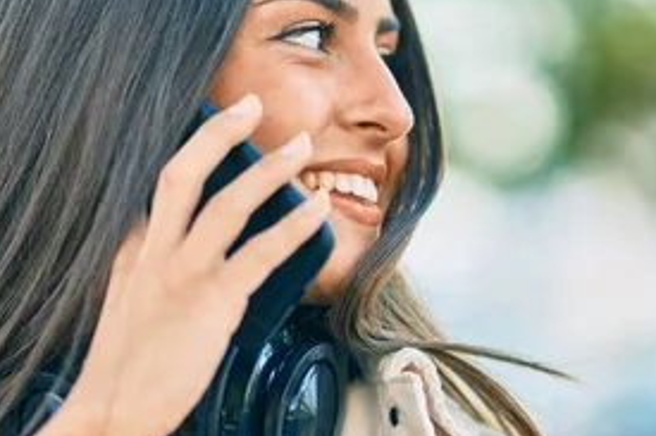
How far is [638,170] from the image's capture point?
62.8ft

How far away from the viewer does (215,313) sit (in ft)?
6.09

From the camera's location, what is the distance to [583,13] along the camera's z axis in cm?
1802

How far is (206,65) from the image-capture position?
2.22 metres

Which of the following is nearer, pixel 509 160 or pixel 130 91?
pixel 130 91

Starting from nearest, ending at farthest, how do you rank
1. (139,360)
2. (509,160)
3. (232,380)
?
(139,360) → (232,380) → (509,160)

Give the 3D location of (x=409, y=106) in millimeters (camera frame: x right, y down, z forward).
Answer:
(103, -142, 2497)

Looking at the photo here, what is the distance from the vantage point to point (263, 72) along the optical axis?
7.44 feet

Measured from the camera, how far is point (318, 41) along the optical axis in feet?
7.65

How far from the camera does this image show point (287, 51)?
2284 mm

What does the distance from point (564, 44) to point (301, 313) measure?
15975 millimetres

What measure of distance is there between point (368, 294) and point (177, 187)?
1.77 feet

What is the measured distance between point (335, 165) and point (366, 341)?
237mm

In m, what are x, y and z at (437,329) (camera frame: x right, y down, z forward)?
(0.14, 0.15, 2.60)

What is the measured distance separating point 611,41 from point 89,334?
1637 centimetres

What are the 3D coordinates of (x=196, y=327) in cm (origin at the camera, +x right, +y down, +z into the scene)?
(-12, 10, 185)

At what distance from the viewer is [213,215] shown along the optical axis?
6.14ft

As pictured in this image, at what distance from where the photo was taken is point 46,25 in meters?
2.30

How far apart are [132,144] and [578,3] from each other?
16051mm

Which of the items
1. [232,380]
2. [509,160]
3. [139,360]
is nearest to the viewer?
[139,360]

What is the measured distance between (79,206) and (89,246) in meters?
0.06

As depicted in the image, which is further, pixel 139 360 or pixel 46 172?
pixel 46 172

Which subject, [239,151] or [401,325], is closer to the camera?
[239,151]
